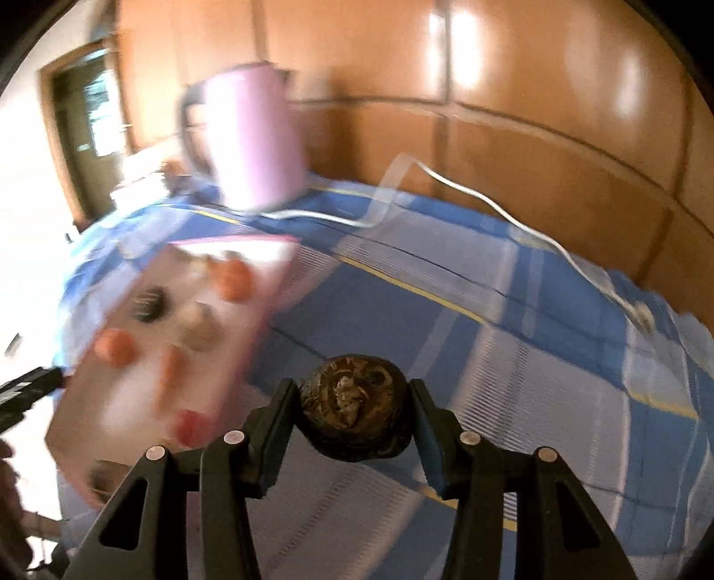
how far away is the spot at pixel (259,437) from the camera in this shot
[millimetres]
The camera is separated from the spot at pixel (259,437) by 75 millimeters.
how far away is the spot at pixel (396,254) from the camera in this shot
[millimetres]
The camera is separated from the spot at pixel (396,254) by 301 millimeters.
how far away is the blue plaid tablecloth near (513,312) from the camera in this shot
[millimetres]
The camera is separated from the blue plaid tablecloth near (513,312) by 236 millimeters.
